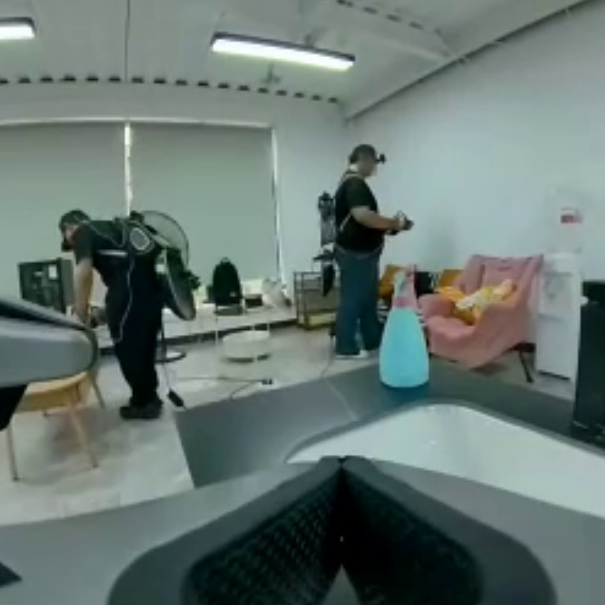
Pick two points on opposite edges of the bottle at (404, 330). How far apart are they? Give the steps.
Physical size ≈ 19.1 cm
Opposite edges: (404, 270), (404, 385)
Size in pixels = 385 - 270 = 115 px
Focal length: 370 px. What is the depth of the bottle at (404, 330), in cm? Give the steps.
Distance = focal length · physical size / size in pixels = 370 · 19.1 / 115 = 61.5 cm
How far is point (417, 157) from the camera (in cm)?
382.1
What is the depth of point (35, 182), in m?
3.221
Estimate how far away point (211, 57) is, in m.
3.237
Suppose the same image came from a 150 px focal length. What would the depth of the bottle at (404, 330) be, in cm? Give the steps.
Distance = focal length · physical size / size in pixels = 150 · 19.1 / 115 = 24.9 cm
